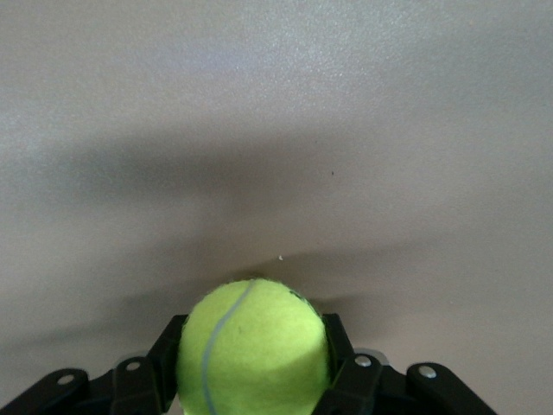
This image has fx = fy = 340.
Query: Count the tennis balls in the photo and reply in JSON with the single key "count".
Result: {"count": 1}
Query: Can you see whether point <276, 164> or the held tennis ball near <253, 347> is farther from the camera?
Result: Point <276, 164>, I'd say.
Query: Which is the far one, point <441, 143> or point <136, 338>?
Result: point <136, 338>
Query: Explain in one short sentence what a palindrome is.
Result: A palindrome is a word or phrase that reads the same forwards and backwards.
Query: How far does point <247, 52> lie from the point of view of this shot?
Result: It's roughly 13.2 centimeters from the lens.
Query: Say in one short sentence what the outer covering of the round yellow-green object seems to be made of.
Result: It seems to be covered in fuzzy felt.
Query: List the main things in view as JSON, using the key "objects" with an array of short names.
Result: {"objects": ["tennis ball", "black gripper fingers", "screws", "plain greyish surface"]}
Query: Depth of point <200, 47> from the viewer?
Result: Roughly 13.1 centimeters.
